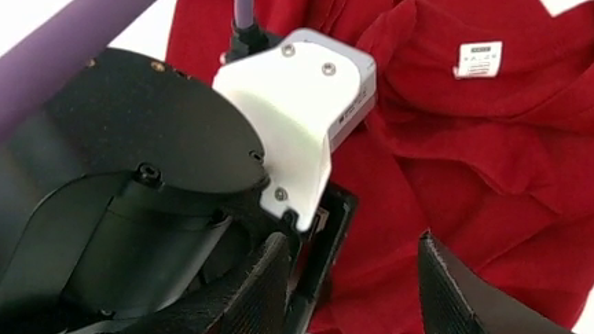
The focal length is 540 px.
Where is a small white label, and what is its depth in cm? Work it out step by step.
Pixel: (479, 58)
Edge pixels: (459, 59), (501, 59)
Size in the image = 501 - 459 = 42 px
Physical size: about 2.3 cm
Depth = focal length * physical size / size in the image = 540 * 2.3 / 42 = 29.6 cm
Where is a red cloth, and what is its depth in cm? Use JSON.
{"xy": [542, 168], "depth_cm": 30.0}
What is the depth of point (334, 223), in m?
0.236
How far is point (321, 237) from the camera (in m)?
0.238
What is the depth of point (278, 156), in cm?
19.6
